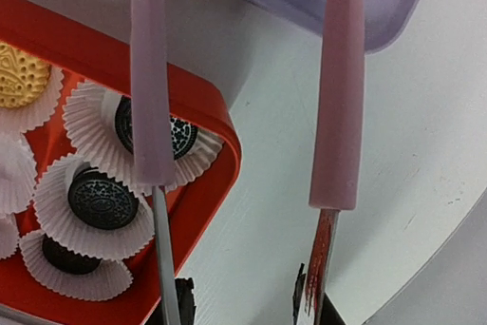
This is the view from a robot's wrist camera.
In this image, the yellow cookie located at x=9, y=70 sits on the gripper's left.
The yellow cookie located at x=9, y=70 appears at a camera distance of 141 millimeters.
In the tool frame, the yellow cookie located at x=9, y=70's up/down displacement from the approach line is 52 millimeters up.
